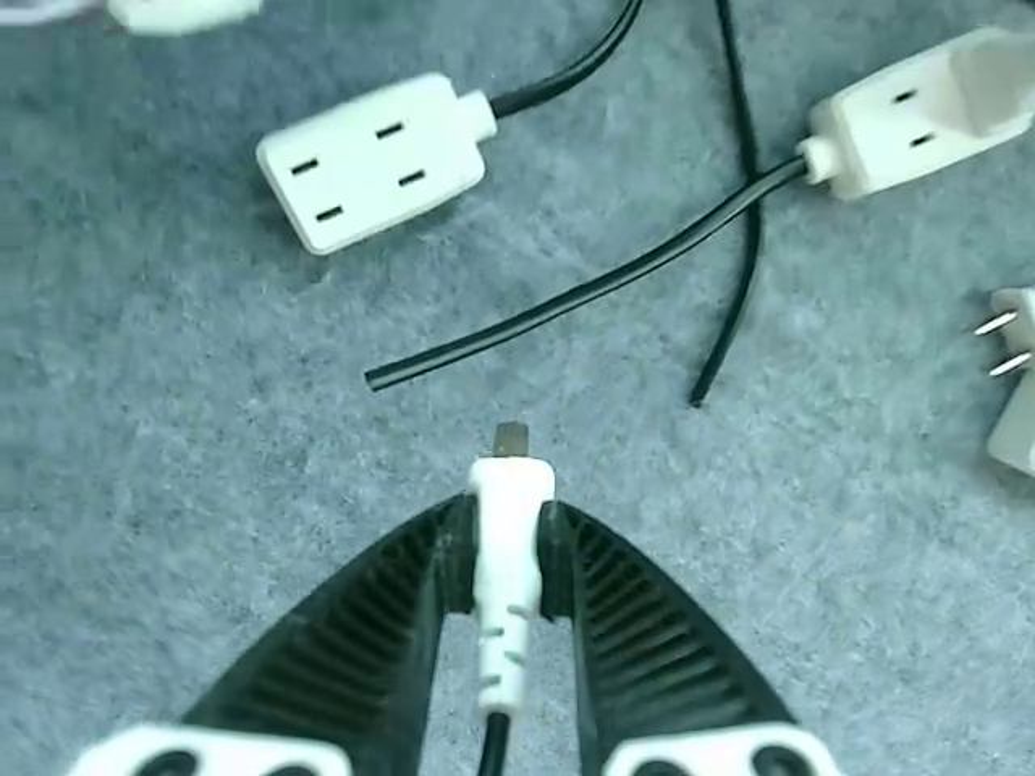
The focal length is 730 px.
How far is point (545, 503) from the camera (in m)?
0.127
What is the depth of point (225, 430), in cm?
19.6
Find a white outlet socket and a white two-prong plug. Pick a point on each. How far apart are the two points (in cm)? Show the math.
White outlet socket: at (375, 159), depth: about 16.8 cm
White two-prong plug: at (510, 542), depth: about 12.1 cm
Difference across the image: about 8.5 cm
Depth difference = 16.8 - 12.1 = 4.7 cm
Distance = sqrt(difference across the image^2 + depth difference^2) = sqrt(8.5^2 + 4.7^2) = 9.7 cm
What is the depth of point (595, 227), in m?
0.200
